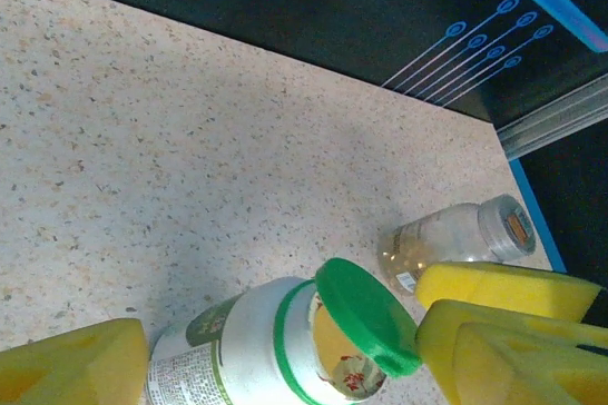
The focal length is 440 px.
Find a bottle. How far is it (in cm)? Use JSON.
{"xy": [491, 230], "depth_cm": 25.9}
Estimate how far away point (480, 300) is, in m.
0.17
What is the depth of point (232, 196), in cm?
25.7
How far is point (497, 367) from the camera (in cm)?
7.4
